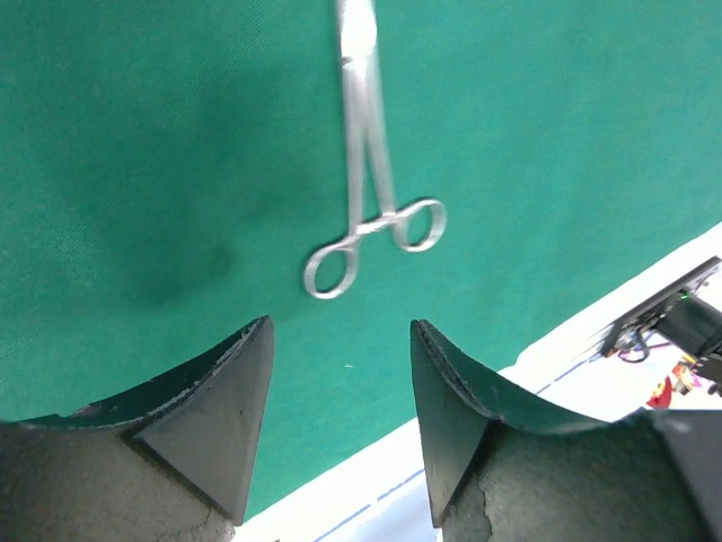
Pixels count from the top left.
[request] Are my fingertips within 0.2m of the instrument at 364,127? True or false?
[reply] True.
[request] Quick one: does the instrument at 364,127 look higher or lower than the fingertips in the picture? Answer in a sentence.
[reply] In the picture, the instrument at 364,127 appears higher than the fingertips.
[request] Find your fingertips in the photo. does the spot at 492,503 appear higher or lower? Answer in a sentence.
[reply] In the photo, the spot at 492,503 appears lower than the fingertips.
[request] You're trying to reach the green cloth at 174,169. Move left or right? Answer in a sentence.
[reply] For alignment with the green cloth at 174,169, the direction of travel is left.
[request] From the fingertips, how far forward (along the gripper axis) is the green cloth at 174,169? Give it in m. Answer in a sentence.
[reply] In the gripper's forward direction, the gap from the tips to the green cloth at 174,169 measures 0.025m.
